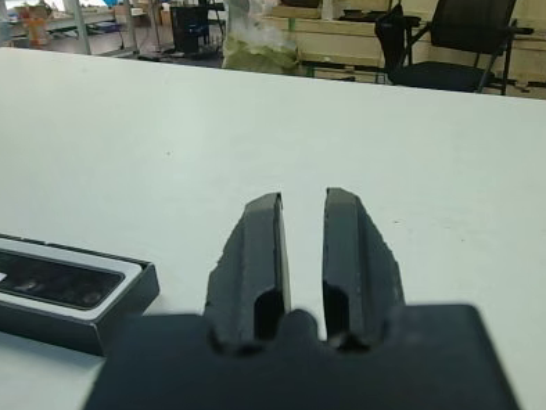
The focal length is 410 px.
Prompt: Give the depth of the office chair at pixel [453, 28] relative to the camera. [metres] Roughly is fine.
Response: The depth is 2.07 metres.

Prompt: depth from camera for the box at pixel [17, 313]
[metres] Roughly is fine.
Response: About 0.20 metres.

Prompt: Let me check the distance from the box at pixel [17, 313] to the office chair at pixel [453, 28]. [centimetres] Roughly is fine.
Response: approx 234 centimetres

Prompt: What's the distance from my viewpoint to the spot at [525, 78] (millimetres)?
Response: About 2271 millimetres from the camera.

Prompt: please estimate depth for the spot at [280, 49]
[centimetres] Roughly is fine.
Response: Around 242 centimetres.

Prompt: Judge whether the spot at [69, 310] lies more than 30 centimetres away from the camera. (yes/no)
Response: no

